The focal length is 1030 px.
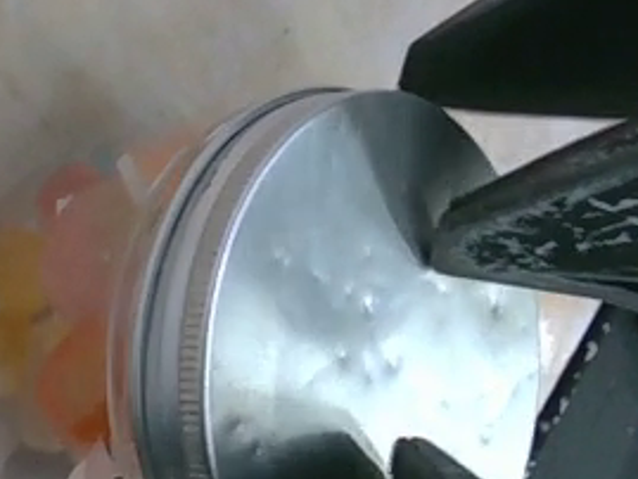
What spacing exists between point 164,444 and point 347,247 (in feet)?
0.124

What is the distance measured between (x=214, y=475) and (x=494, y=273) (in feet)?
0.186

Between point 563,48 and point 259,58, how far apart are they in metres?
0.076

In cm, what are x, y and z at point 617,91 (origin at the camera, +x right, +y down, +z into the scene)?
(5.0, -2.5, 18.7)

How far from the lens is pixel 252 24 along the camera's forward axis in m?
0.230

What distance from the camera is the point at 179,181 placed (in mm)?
140

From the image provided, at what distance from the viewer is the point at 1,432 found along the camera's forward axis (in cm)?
17.2

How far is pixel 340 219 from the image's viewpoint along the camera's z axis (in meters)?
0.144

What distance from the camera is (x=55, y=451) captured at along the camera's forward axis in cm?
15.8

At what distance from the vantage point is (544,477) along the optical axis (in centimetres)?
32.0

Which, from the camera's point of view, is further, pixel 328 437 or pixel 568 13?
pixel 568 13

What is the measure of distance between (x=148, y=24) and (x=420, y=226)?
8.1 cm

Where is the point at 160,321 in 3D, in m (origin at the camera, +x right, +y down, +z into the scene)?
(-0.021, 0.011, 0.131)

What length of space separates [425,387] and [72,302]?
5.5cm

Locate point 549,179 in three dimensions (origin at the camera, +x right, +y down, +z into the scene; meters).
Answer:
(0.031, -0.008, 0.148)

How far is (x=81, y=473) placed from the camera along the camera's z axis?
154 millimetres

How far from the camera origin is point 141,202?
14.6cm

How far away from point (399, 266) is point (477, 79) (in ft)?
0.147

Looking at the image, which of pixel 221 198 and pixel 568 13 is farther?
pixel 568 13

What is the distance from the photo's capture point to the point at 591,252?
6.20 inches
